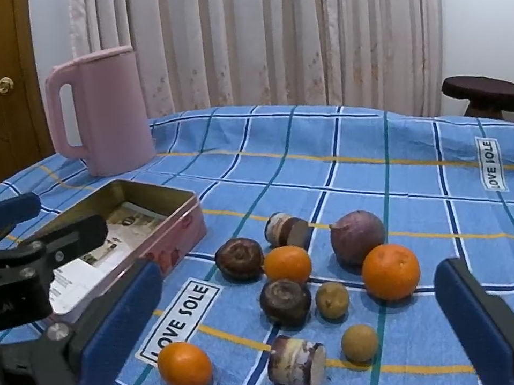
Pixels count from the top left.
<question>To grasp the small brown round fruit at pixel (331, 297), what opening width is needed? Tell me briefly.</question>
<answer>25 millimetres, roughly.</answer>
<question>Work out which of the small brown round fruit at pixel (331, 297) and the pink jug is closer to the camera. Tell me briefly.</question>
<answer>The small brown round fruit.</answer>
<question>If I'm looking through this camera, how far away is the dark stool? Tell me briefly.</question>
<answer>The dark stool sits about 1752 millimetres away.</answer>
